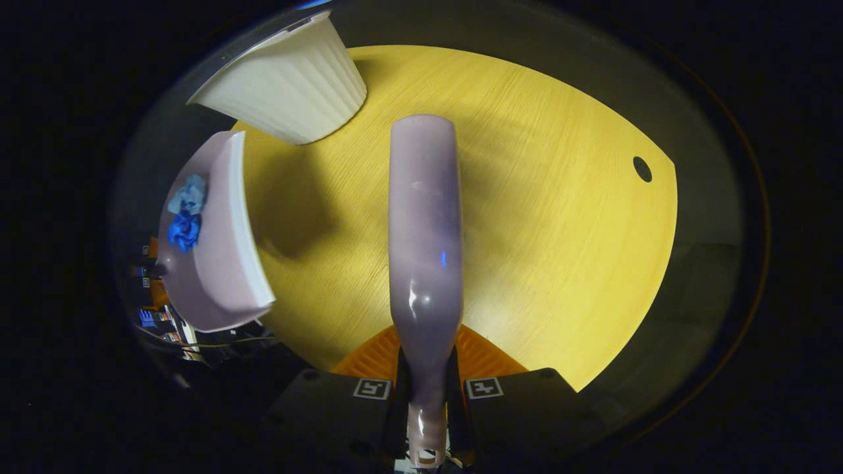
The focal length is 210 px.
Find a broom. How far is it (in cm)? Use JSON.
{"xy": [425, 230], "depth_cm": 8.5}
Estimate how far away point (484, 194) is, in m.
0.14
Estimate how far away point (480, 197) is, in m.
0.14
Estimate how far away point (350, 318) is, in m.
0.15
